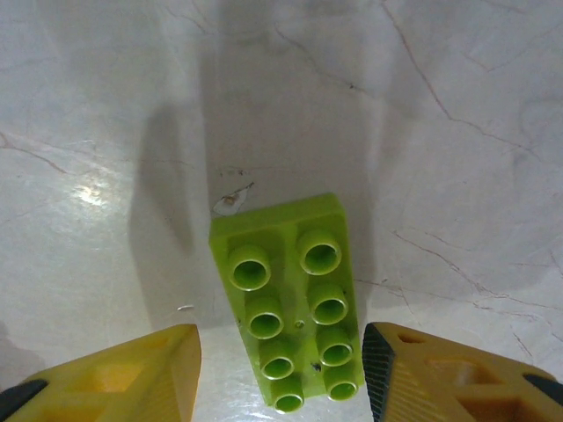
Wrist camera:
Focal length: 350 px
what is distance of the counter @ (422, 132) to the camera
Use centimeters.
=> 8.0 centimeters.
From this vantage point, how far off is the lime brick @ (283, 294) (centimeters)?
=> Around 8.6 centimeters.
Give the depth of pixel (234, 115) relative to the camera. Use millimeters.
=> 74 millimeters from the camera.
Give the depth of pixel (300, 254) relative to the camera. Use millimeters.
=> Approximately 77 millimeters.
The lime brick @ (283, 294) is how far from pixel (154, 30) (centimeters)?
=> ~6.4 centimeters
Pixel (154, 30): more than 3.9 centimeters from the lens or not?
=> Yes
